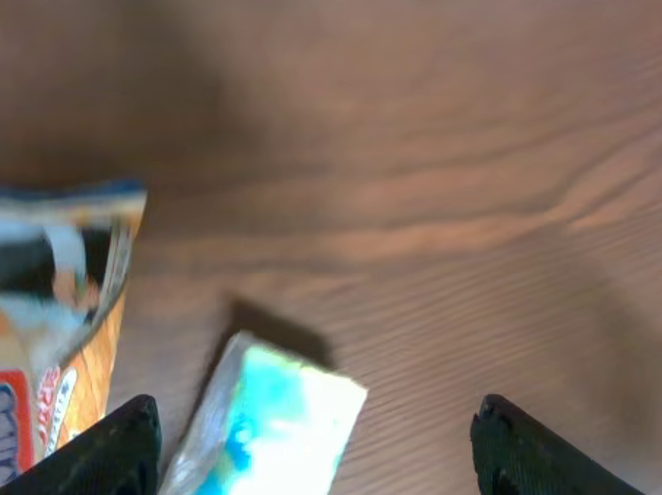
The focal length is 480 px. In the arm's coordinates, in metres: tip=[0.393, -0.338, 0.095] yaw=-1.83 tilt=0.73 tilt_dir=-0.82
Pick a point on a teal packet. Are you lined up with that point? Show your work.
Teal packet: at (256, 460)
Spot straight below the gripper: (208, 378)
Gap right in the image ≈ 0.013 m
Gap up in the image ≈ -0.025 m
Image right, in the arm's axes = (cos(yaw), sin(yaw)) = (cos(-1.83), sin(-1.83)) = (-0.256, -0.967)
Image up, in the arm's axes = (-sin(yaw), cos(yaw)) = (0.967, -0.256)
Move = gap right · image right + gap up · image up = 0.013 · (-0.256, -0.967) + (-0.025) · (0.967, -0.256) = (-0.028, -0.006) m
Target = tip + move = (0.393, -0.338) + (-0.028, -0.006) = (0.365, -0.344) m
Length of the move = √((-0.028)² + (-0.006)²) = 0.029 m
Lined up (within 0.02 m)? 0.029 ≥ 0.02, so no
